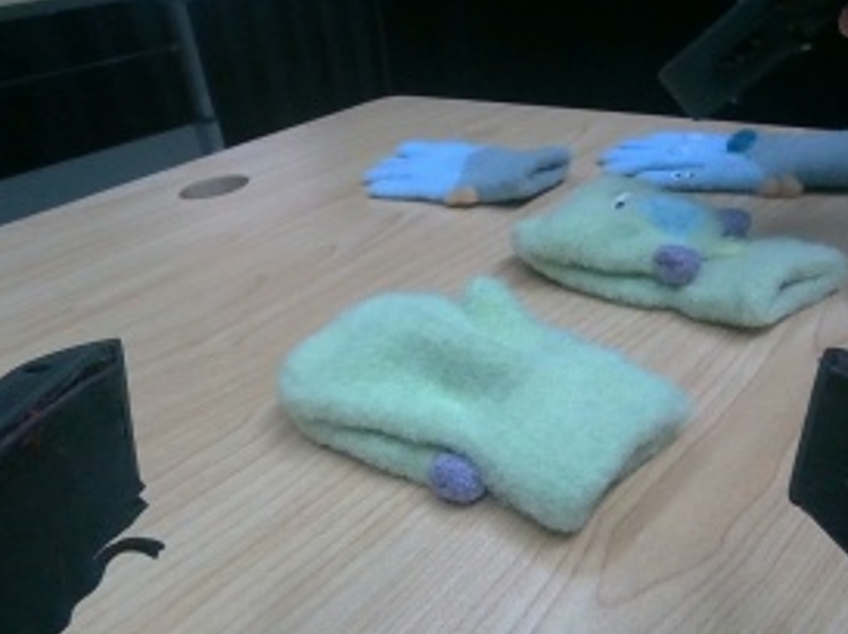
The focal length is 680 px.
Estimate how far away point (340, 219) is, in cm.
38.6
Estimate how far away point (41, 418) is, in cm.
7.5
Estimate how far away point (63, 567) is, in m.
0.079
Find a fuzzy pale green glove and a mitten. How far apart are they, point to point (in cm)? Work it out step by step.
Fuzzy pale green glove: pixel (632, 243), depth ~ 25.7 cm
Mitten: pixel (448, 390), depth ~ 19.6 cm
Offset in the image plane ~ 9.0 cm
Depth offset = 25.7 - 19.6 = 6.1 cm
Straight-line distance = sqrt(offset in the image plane**2 + depth offset**2) = sqrt(9.0**2 + 6.1**2) = 10.9 cm
